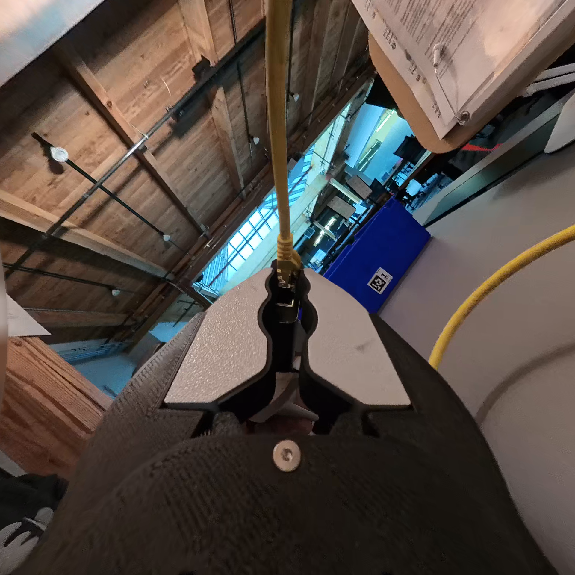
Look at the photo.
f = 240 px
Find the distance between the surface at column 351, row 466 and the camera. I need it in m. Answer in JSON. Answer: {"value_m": 0.05}
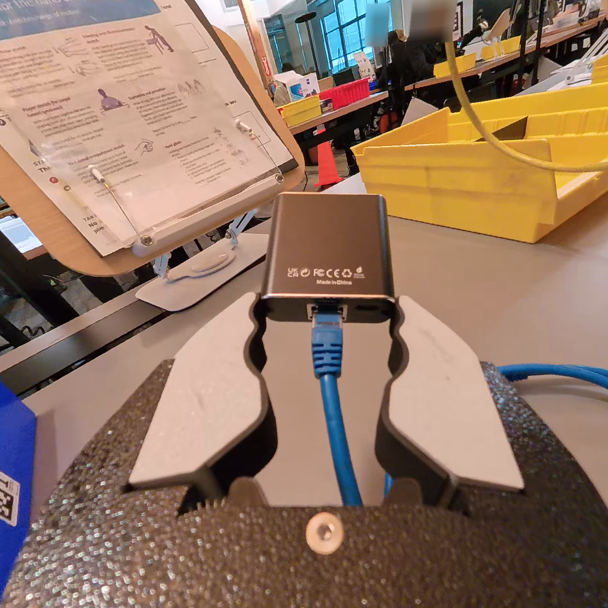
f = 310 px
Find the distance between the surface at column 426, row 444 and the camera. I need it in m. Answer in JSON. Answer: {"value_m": 0.06}
